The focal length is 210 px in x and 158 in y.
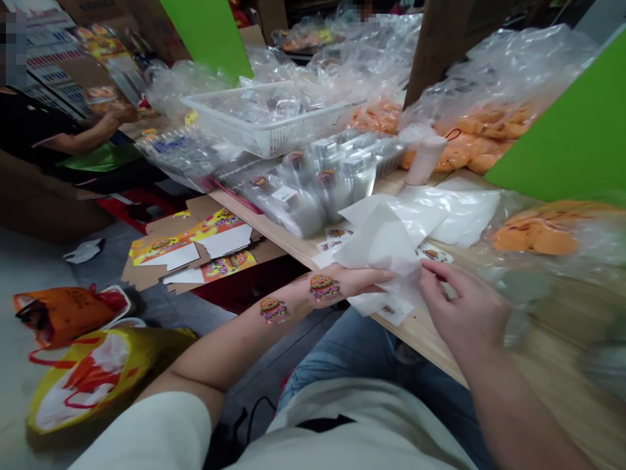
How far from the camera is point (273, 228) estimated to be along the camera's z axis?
0.54 m

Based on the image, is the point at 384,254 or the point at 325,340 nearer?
the point at 384,254

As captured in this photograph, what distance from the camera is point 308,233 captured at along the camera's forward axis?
0.51m

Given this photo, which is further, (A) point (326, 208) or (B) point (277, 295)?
(A) point (326, 208)

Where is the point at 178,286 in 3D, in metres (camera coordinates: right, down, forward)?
(-0.391, 0.198, 0.591)

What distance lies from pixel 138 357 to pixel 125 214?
1214 millimetres

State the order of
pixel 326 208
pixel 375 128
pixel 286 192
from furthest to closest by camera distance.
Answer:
pixel 375 128, pixel 326 208, pixel 286 192

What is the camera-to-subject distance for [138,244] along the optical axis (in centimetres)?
69.6

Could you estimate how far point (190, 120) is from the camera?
997 mm

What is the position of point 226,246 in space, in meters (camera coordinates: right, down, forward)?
(-0.281, 0.049, 0.663)

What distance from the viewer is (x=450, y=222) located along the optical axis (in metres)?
0.49

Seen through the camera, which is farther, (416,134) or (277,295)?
(416,134)

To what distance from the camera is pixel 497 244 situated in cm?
44.6

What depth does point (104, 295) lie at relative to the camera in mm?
1175

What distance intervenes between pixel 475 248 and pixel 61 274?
2.46 m

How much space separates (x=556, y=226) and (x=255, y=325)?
545 mm

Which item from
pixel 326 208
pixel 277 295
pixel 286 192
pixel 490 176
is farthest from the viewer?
pixel 490 176

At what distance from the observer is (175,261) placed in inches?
24.11

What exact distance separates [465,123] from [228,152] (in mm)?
668

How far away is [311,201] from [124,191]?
4.799 ft

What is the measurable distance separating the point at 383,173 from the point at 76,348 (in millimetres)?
1455

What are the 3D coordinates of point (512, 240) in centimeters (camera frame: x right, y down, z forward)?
(40.8, 1.5, 42.4)

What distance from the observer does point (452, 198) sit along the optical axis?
1.715 ft
